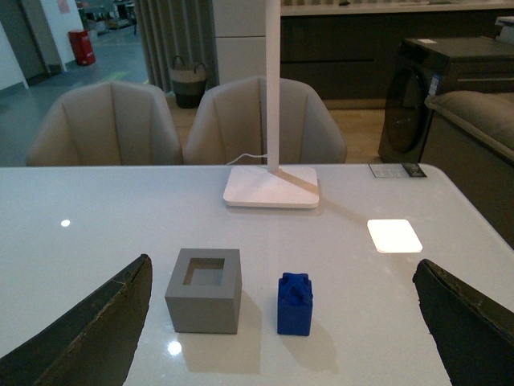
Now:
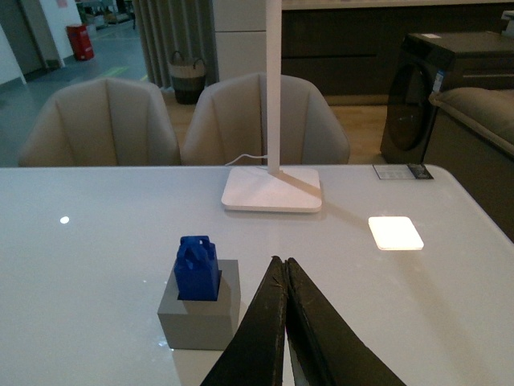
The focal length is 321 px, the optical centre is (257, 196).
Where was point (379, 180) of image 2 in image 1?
[374, 178]
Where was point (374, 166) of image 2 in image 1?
[370, 165]
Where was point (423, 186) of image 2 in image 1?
[417, 184]
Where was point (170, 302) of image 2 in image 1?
[176, 287]
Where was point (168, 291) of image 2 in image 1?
[173, 279]
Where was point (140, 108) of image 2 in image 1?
[144, 110]
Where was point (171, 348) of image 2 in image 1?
[177, 332]
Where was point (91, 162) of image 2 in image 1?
[96, 162]
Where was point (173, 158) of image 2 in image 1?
[176, 157]
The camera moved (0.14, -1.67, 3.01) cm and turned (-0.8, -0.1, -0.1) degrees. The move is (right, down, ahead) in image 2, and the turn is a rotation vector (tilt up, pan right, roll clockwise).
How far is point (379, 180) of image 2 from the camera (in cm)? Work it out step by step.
Same point in image 1: (374, 178)
Lens distortion: small
Corrected for the turn = (374, 178) rotated by (0.8, 0.1, 0.1) degrees = (375, 174)
Shift in y = 174 - 180 = -6 px, too small to triangulate
Depth by eye ≈ 79.2 cm
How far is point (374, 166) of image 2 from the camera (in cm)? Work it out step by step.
Same point in image 1: (370, 165)
Lens distortion: small
Corrected for the turn = (370, 165) rotated by (0.8, 0.1, 0.1) degrees = (371, 161)
Shift in y = 161 - 166 = -5 px, too small to triangulate
Depth by eye ≈ 85.6 cm
